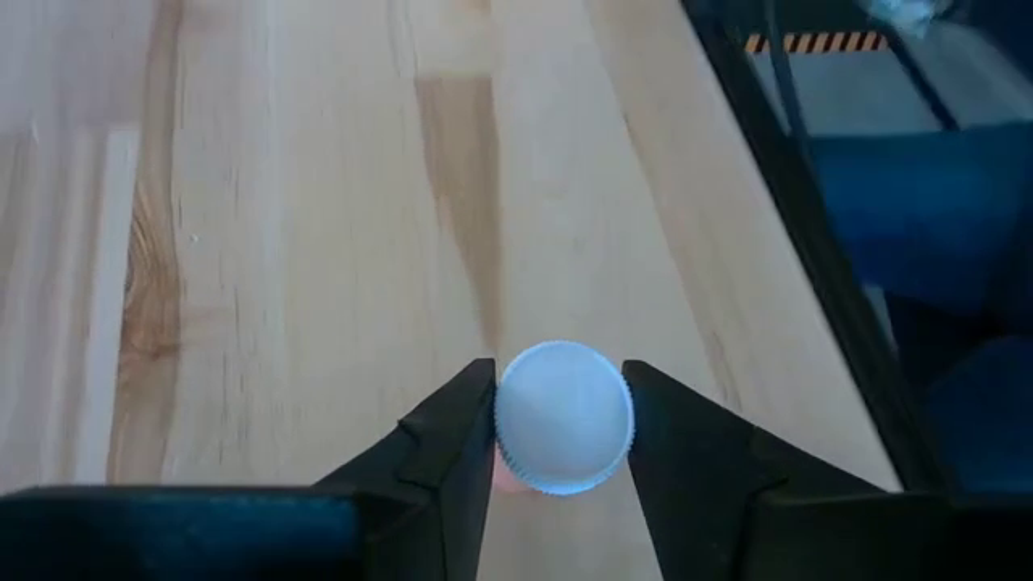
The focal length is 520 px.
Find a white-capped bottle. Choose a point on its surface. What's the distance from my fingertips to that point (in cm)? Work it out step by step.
Where the fingertips would meet: at (568, 386), depth ≈ 11.0 cm
White-capped bottle: at (562, 417), depth ≈ 9.0 cm
Forward = object depth - fingertip depth = 9.0 - 11.0 = -2.0 cm
Right of the fingertips ≈ -0.3 cm
Down from the fingertips ≈ 0.2 cm
Distance = √(forward² + right² + down²) = √((-2.0)² + (-0.3)² + 0.2²) = 2.0 cm
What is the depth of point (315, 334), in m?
0.159
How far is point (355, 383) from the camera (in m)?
0.155
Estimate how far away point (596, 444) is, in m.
0.088
